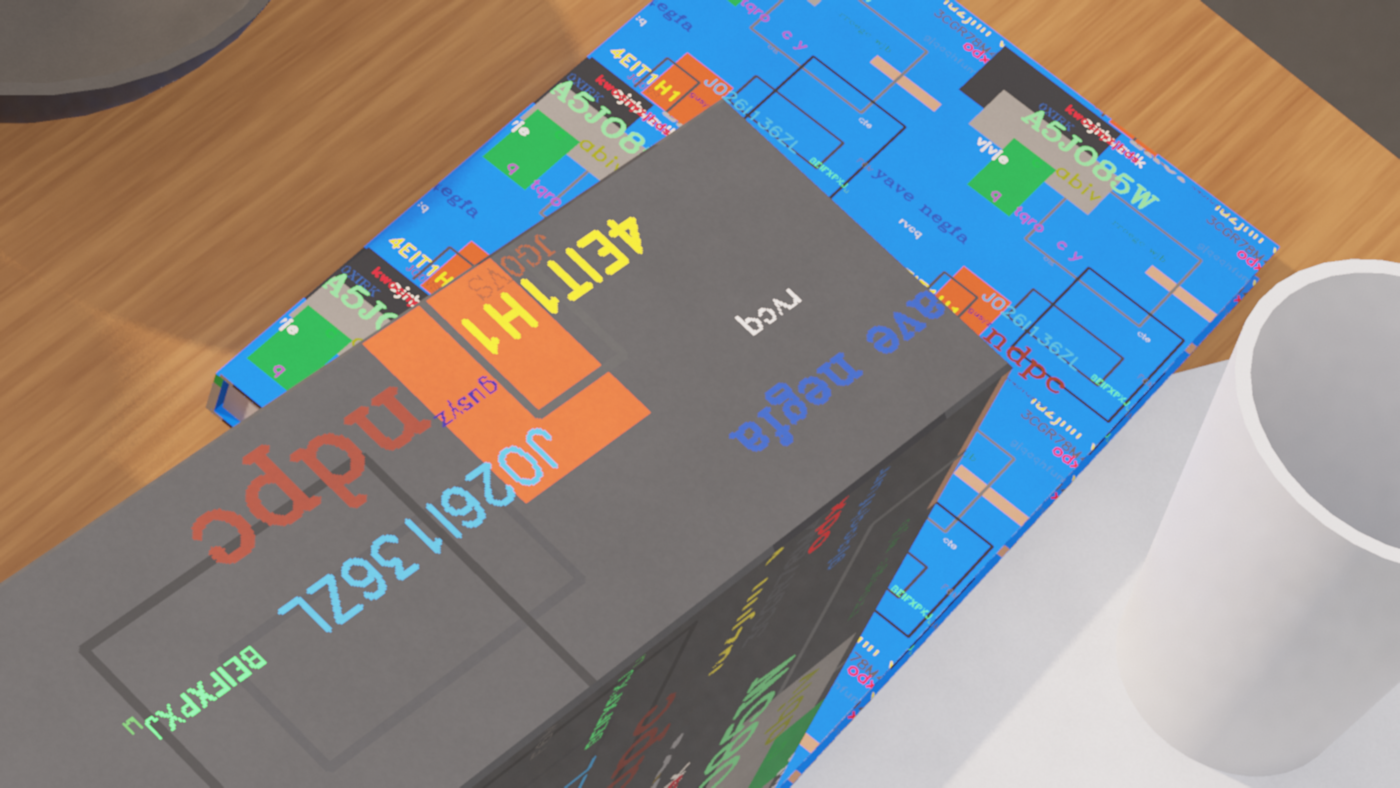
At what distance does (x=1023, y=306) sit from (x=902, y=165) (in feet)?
0.135

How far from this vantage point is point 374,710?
535 mm

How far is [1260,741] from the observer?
2.671 ft

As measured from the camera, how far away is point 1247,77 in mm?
941

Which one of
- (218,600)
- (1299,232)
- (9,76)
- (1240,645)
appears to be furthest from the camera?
(1299,232)

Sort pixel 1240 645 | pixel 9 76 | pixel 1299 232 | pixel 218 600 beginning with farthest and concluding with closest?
1. pixel 1299 232
2. pixel 9 76
3. pixel 1240 645
4. pixel 218 600

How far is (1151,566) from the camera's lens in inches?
32.06

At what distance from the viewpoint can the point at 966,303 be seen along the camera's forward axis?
0.863m

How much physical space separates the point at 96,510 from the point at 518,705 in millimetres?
267

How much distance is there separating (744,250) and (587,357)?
33mm

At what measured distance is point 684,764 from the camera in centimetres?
62.5

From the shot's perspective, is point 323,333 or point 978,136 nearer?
point 323,333

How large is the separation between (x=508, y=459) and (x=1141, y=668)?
0.287 meters

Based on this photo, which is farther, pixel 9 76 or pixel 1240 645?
pixel 9 76

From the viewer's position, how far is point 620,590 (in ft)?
1.826

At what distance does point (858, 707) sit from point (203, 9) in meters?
0.196

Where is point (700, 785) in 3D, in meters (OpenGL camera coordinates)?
(0.000, -0.061, -0.645)

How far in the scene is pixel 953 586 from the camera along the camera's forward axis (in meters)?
0.820

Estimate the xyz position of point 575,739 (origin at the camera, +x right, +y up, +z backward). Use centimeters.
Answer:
(-1.7, -4.6, -55.8)

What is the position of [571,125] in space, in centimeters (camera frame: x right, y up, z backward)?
(-2.7, 5.6, -86.1)

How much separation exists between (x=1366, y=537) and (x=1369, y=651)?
0.037 meters

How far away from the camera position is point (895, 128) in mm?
885
